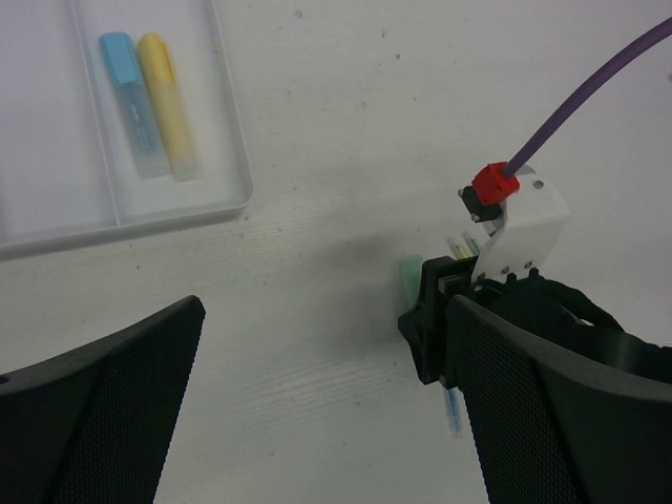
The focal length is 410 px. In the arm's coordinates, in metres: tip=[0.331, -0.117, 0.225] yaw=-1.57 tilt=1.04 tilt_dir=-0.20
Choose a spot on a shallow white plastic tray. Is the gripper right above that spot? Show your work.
Shallow white plastic tray: pixel (74, 189)
Where the gripper would land: (250, 322)
Gap right in the image ≈ -0.139 m
Gap up in the image ≈ 0.100 m
Image right, in the arm's axes = (cos(yaw), sin(yaw)) = (cos(-1.57), sin(-1.57)) = (0.001, -1.000)
Image up, in the arm's axes = (-sin(yaw), cos(yaw)) = (1.000, 0.001)
Move = gap right × image right + gap up × image up = -0.139 × (0.001, -1.000) + 0.100 × (1.000, 0.001) = (0.100, 0.139) m
Goal = tip + move = (0.331, -0.117) + (0.100, 0.139) = (0.431, 0.022) m
Length of the move = √(0.100² + 0.139²) = 0.171 m
Lined up (within 0.02 m)? 0.171 ≥ 0.02, so no
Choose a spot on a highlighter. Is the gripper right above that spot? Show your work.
Highlighter: pixel (152, 51)
Where the gripper would land: (250, 322)
Gap right in the image ≈ -0.090 m
Gap up in the image ≈ 0.215 m
Image right, in the arm's axes = (cos(yaw), sin(yaw)) = (cos(-1.57), sin(-1.57)) = (0.001, -1.000)
Image up, in the arm's axes = (-sin(yaw), cos(yaw)) = (1.000, 0.001)
Move = gap right × image right + gap up × image up = -0.090 × (0.001, -1.000) + 0.215 × (1.000, 0.001) = (0.215, 0.090) m
Goal = tip + move = (0.331, -0.117) + (0.215, 0.090) = (0.546, -0.027) m
Length of the move = √(0.215² + 0.090²) = 0.233 m
Lined up (within 0.02 m)? 0.233 ≥ 0.02, so no
